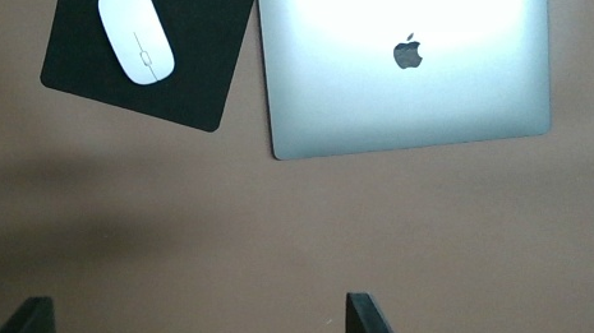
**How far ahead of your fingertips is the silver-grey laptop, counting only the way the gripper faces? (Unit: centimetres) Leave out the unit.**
37.3

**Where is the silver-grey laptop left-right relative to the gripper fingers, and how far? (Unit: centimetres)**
right by 19.8

